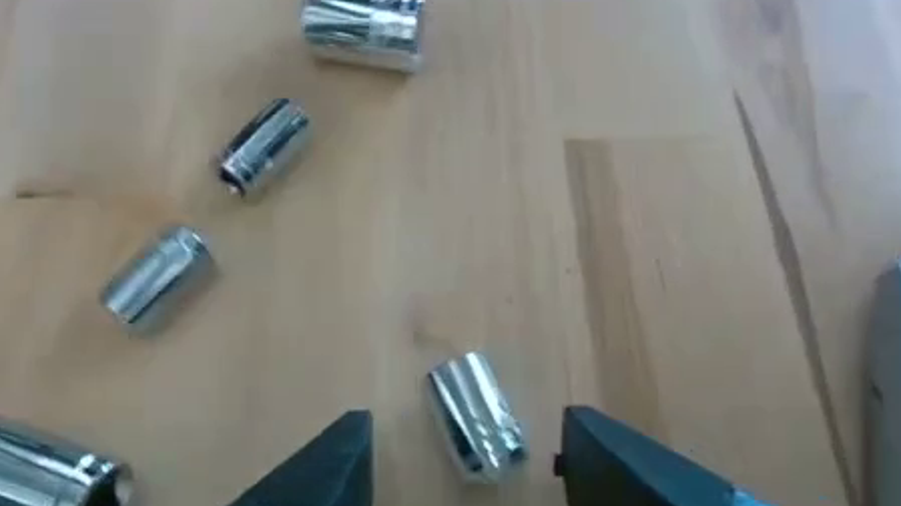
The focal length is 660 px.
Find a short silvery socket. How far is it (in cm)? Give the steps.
Location: (474, 416)
Edges: (447, 359), (503, 475)
Size in pixels = √((503 - 447)² + (475 - 359)²) = 129 px
Actual size ≈ 2.4 cm
Distance = focal length × actual size / size in pixels = 660 × 2.4 / 129 = 12.3 cm
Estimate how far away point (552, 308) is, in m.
0.136
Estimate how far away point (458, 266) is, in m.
0.138
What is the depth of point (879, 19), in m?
0.169
